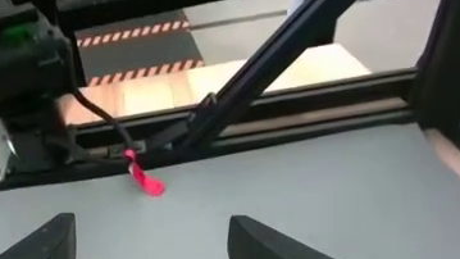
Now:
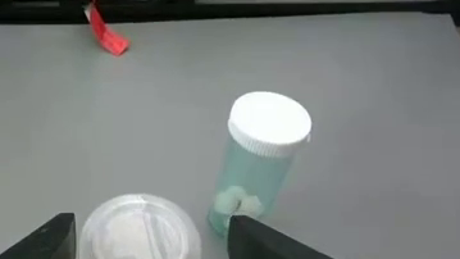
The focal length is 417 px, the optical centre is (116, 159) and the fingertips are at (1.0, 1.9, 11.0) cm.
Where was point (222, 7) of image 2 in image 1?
[234, 145]
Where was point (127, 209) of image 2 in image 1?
out of view
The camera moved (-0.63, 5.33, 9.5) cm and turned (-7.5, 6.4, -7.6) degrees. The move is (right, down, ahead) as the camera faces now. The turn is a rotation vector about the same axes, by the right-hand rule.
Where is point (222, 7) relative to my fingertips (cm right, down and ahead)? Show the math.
In image 1: (234, 145)
Lens distortion: small
Without the rotation = (234, 145) rotated by (7.5, -6.4, 7.6) degrees = (190, 104)
Parallax in y = 104 - 7 = 97 px
Pixels from centre = 104 - 159 = -55 px
Depth = (focal length * move down - pixels from centre * move ahead) / parallax = (417 * 5.33 - (-55) * 9.5) / 97 = (2222.61 - (-522.5)) / 97 = 2745.11 / 97 = 28.3 cm
Right of the camera = (x - centre x) * depth / focal length = (222 - 116) * 28.3 / 417 = 7.2 cm
Down from the camera = (y - centre y) * depth / focal length = (7 - 159) * 28.3 / 417 = -10.3 cm
Offset = (right, down, depth) - fingertips = (7.2, -10.3, 28.3) - (1.0, 1.9, 11.0) = (6.2, -12.2, 17.3) cm
If I closed now, would that point be between the fingertips? no
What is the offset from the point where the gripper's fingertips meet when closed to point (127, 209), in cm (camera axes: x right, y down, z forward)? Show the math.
In image 1: out of view, so can't triangulate
Depth: about 11.6 cm
Right of the camera = (x - centre x) * depth / focal length = (127 - 116) * 11.6 / 417 = 0.3 cm
Down from the camera = (y - centre y) * depth / focal length = (209 - 159) * 11.6 / 417 = 1.4 cm
Offset = (right, down, depth) - fingertips = (0.3, 1.4, 11.6) - (1.0, 1.9, 11.0) = (-0.7, -0.5, 0.6) cm
If I closed now, would that point be between the fingertips? maybe
